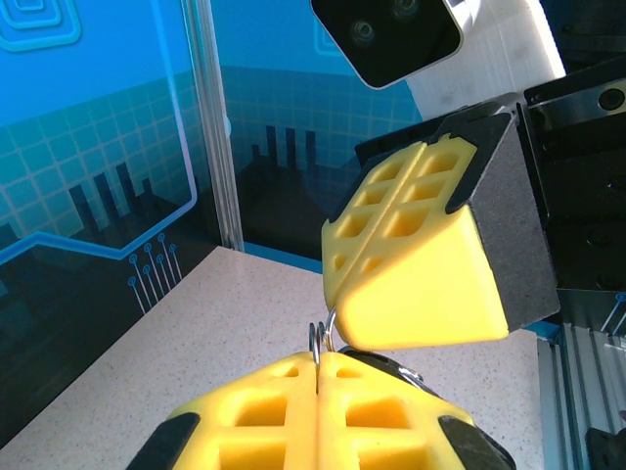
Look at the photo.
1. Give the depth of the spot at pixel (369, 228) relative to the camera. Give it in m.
approx. 0.104 m
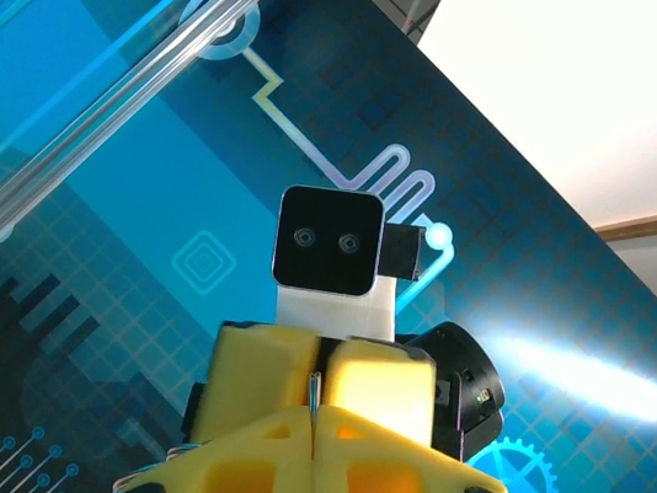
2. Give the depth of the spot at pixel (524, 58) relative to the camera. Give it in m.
approx. 2.183 m
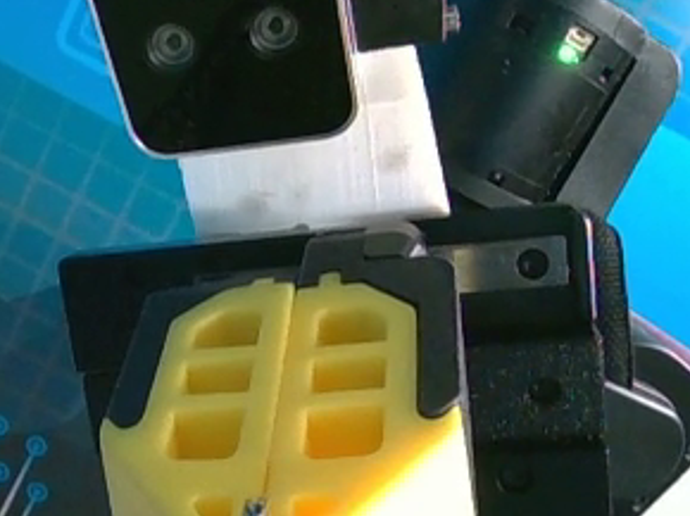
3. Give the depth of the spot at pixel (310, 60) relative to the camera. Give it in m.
approx. 0.161 m
